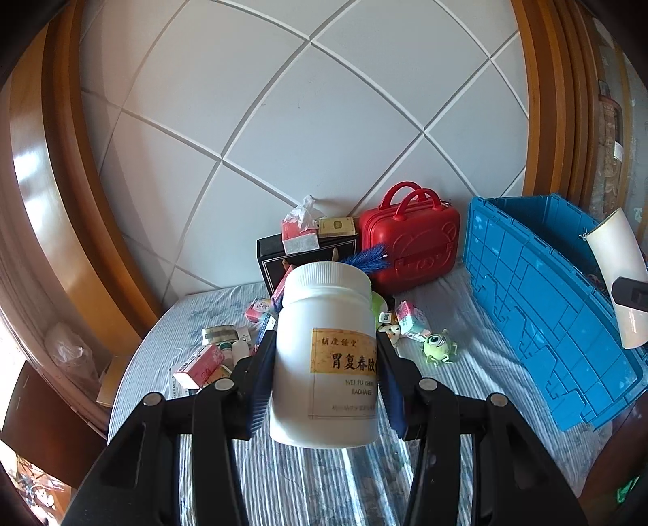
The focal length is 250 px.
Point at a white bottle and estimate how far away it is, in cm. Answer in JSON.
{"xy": [325, 388], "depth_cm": 8.3}
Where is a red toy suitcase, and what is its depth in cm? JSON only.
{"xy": [419, 234], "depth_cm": 60.2}
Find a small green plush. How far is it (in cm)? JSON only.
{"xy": [437, 347], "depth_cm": 49.4}
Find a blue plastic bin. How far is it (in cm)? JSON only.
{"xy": [527, 261], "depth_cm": 35.8}
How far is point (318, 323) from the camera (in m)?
0.10
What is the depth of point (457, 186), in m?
0.72
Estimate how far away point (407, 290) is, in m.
0.72
